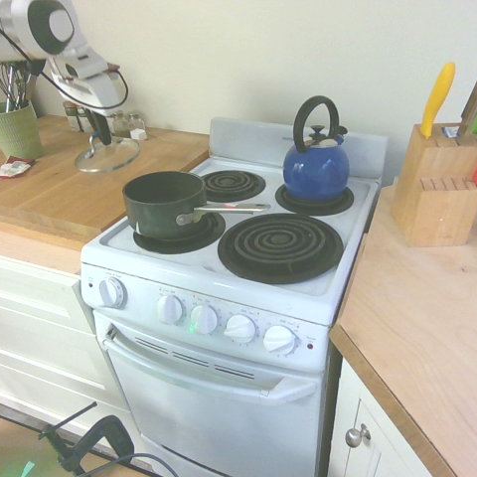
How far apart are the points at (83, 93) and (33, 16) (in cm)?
18.7
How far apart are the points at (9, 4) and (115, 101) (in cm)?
21.9
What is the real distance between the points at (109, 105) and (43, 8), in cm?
19.0
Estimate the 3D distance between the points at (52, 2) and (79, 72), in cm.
11.5
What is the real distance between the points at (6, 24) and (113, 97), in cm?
20.1
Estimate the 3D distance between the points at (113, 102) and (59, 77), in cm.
17.0
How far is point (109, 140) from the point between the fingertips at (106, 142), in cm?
1.2
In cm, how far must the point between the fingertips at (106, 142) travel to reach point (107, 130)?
3.5
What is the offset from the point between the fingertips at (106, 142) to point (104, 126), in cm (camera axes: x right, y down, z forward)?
1.1, -2.8, -3.5
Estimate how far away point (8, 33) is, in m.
0.631
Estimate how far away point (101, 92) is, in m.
0.765
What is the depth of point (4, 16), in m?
0.622
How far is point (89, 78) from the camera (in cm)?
75.3
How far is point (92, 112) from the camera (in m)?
0.844
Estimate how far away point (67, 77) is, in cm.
78.5
